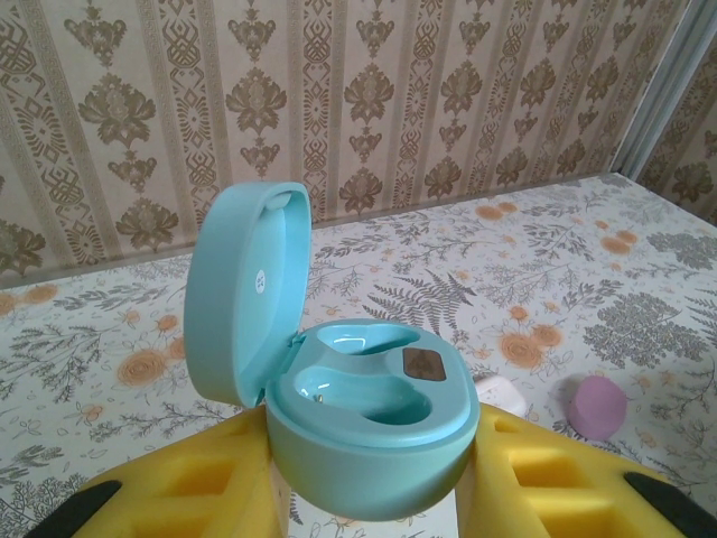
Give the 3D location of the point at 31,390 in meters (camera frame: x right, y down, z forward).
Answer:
(-0.281, 0.103, 0.367)

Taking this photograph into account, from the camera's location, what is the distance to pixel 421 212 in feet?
2.105

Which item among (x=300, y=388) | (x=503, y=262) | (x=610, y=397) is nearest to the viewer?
(x=300, y=388)

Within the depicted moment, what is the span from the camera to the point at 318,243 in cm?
56.0

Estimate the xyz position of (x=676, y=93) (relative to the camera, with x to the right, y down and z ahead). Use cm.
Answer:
(54.2, -30.4, 74.5)

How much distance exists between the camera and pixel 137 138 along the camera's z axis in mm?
463

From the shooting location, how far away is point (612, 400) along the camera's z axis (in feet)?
1.249

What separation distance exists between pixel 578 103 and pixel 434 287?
1.469 feet

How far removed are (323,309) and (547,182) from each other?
54.6 cm

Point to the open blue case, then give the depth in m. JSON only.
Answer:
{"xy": [375, 426], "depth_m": 0.068}

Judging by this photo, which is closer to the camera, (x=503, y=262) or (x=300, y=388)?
(x=300, y=388)

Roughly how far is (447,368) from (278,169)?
0.504m

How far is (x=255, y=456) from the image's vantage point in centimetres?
7.1

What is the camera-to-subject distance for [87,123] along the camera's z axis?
1.428 ft

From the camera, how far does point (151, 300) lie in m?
0.460

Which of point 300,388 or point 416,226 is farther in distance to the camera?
point 416,226

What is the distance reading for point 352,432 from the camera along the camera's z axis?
0.066 m

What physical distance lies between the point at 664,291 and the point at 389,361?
1.938ft
